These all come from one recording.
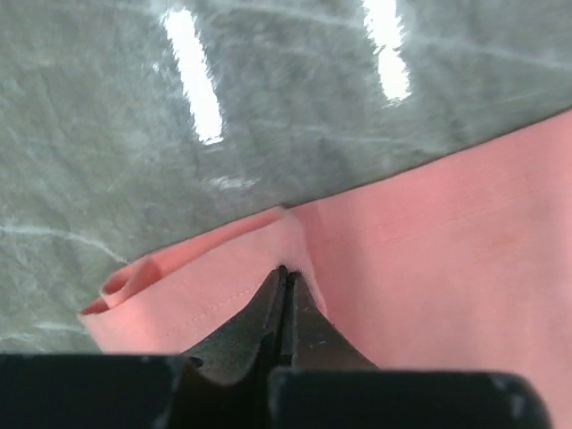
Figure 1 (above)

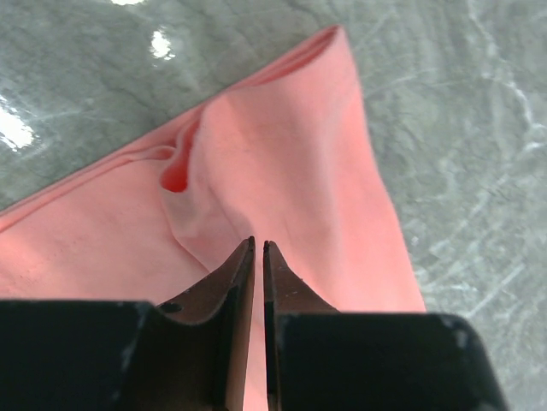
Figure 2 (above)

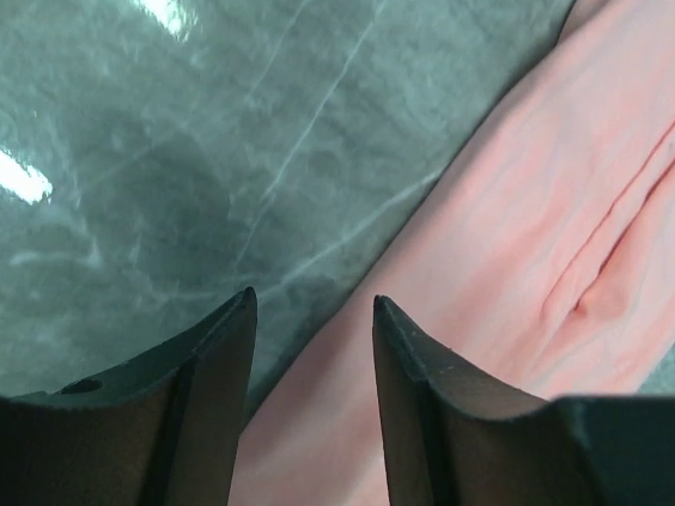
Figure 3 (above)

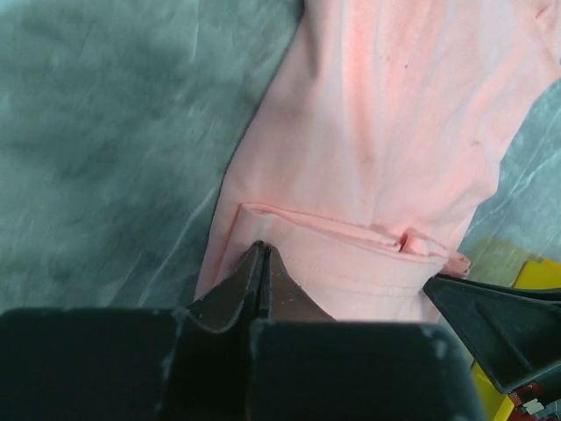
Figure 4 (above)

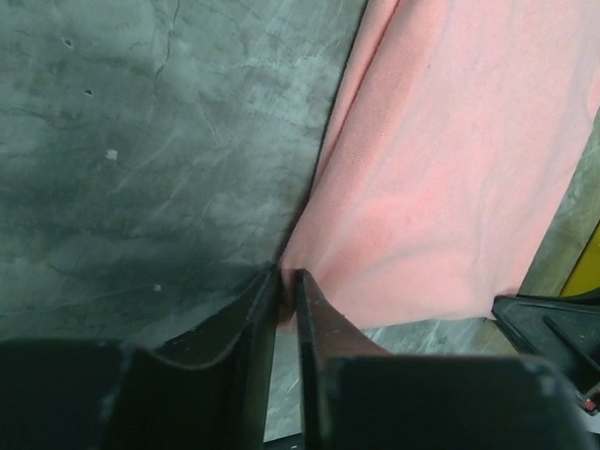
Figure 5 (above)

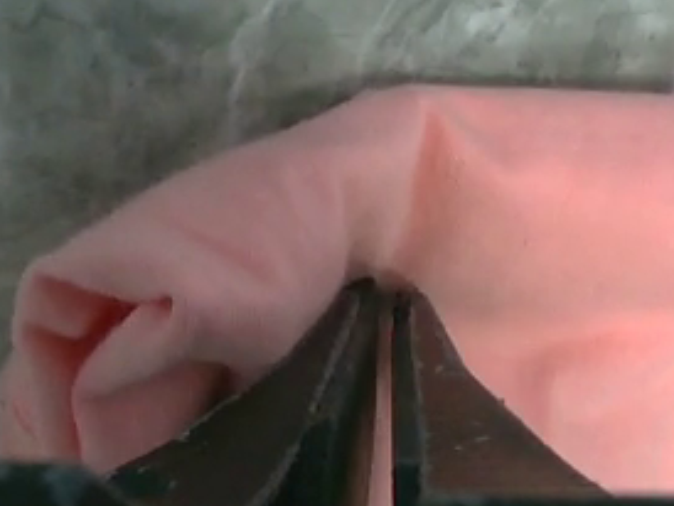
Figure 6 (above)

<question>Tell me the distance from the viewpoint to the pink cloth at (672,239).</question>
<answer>162 mm</answer>
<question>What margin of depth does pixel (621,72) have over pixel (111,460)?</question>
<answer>37 mm</answer>
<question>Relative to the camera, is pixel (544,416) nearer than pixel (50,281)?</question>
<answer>nope</answer>
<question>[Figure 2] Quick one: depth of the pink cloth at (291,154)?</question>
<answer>166 mm</answer>
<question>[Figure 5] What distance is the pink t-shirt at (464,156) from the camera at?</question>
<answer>183 mm</answer>
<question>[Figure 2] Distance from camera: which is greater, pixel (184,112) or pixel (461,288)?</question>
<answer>pixel (461,288)</answer>
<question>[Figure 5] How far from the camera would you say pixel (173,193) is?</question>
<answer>115 mm</answer>
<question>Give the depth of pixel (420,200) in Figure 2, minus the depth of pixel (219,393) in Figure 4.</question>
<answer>173 mm</answer>
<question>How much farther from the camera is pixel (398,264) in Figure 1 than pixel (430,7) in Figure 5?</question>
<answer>44 mm</answer>
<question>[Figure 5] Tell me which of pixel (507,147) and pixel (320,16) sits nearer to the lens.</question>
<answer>pixel (320,16)</answer>
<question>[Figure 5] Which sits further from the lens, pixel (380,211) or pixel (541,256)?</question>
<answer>pixel (541,256)</answer>
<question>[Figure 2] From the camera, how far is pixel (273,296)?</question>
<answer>85 mm</answer>
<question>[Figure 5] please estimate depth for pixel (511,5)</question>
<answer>163 mm</answer>
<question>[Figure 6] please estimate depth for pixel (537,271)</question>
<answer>158 mm</answer>
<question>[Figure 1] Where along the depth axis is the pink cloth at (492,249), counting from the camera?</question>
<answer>169 mm</answer>
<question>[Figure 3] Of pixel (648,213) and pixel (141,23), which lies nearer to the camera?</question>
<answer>pixel (141,23)</answer>
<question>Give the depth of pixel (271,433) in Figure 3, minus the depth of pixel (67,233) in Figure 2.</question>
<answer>51 mm</answer>
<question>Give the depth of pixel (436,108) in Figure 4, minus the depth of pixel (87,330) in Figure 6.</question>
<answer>65 mm</answer>
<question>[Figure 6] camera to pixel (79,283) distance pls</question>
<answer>124 mm</answer>
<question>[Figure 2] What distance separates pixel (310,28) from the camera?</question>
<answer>152 mm</answer>
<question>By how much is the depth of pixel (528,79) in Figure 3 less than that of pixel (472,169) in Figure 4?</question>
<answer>39 mm</answer>
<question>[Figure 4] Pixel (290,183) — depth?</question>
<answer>145 mm</answer>
